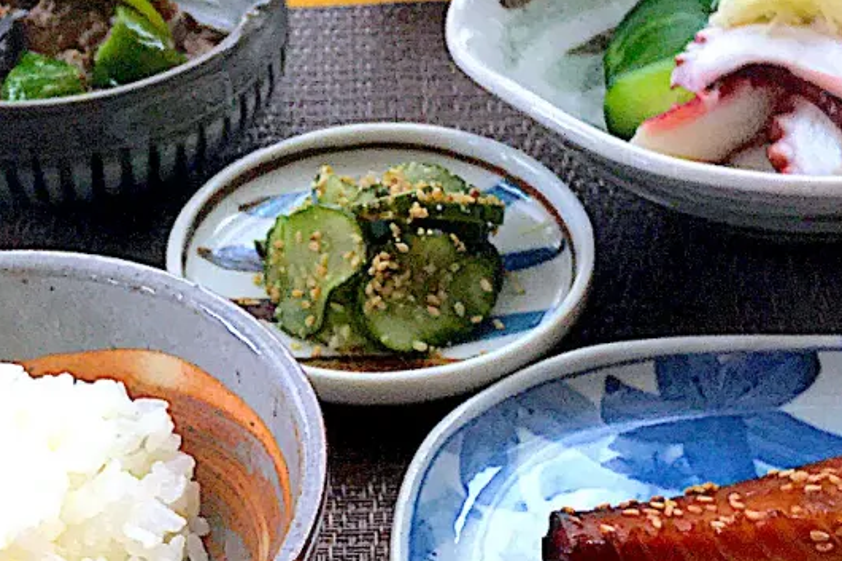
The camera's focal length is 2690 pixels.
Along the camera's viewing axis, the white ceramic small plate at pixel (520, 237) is 583mm out.
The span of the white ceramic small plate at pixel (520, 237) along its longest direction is 89mm.
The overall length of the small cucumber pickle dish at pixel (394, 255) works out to 89mm.
